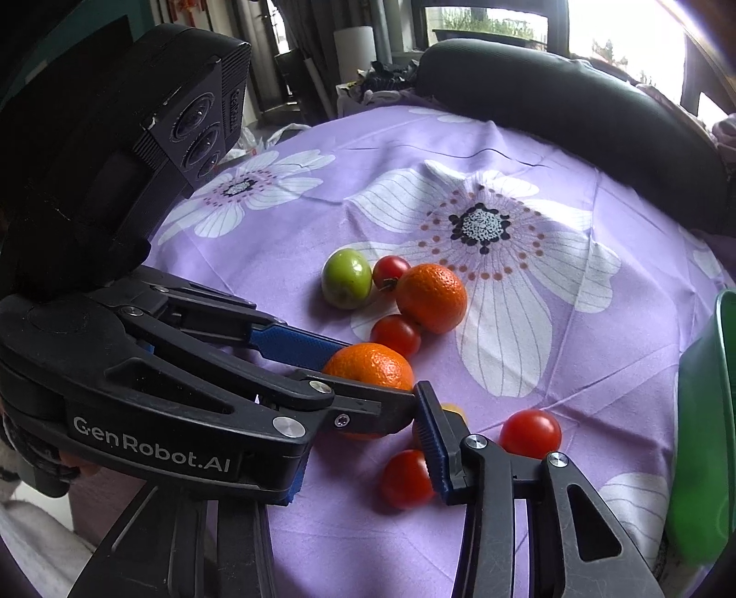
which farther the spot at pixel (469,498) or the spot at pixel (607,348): The spot at pixel (607,348).
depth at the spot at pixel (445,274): 15.4 cm.
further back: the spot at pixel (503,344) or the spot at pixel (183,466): The spot at pixel (503,344).
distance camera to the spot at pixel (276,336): 12.7 cm.
